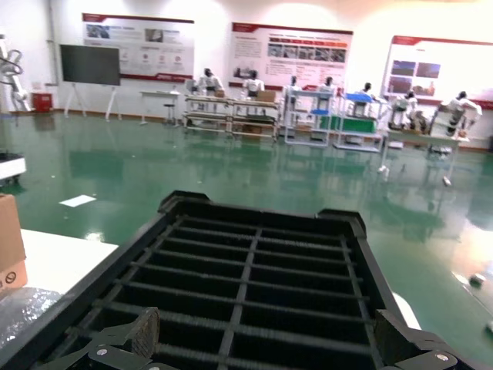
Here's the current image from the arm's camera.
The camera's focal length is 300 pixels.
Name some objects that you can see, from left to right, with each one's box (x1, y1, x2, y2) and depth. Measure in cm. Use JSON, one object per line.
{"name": "cardboard box", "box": [0, 194, 27, 291], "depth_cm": 49.2}
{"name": "black plastic crate", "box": [0, 192, 403, 370], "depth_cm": 36.8}
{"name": "clear plastic bag", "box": [0, 288, 62, 350], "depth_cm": 45.9}
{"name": "red box", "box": [32, 92, 52, 113], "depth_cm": 615.3}
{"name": "black display screen", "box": [60, 45, 120, 86], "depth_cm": 598.3}
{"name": "white wall poster", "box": [82, 13, 194, 82], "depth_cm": 621.4}
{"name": "black stool", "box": [163, 104, 176, 126], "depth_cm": 648.2}
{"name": "metal workbench", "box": [183, 95, 231, 133], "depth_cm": 615.3}
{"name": "white wall poster", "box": [228, 23, 353, 89], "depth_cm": 602.6}
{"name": "metal workbench", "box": [231, 99, 280, 142], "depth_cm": 600.4}
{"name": "cardboard box", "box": [242, 125, 263, 140], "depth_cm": 616.8}
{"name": "cardboard box", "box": [256, 90, 276, 103], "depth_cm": 595.7}
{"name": "metal workbench", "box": [282, 90, 334, 147], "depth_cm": 613.3}
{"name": "green bin", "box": [330, 116, 376, 133], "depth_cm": 573.1}
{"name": "metal workbench", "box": [334, 93, 387, 153], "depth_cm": 605.4}
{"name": "metal workbench", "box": [378, 130, 469, 187], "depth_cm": 406.7}
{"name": "white wall poster", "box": [383, 36, 493, 109], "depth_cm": 552.0}

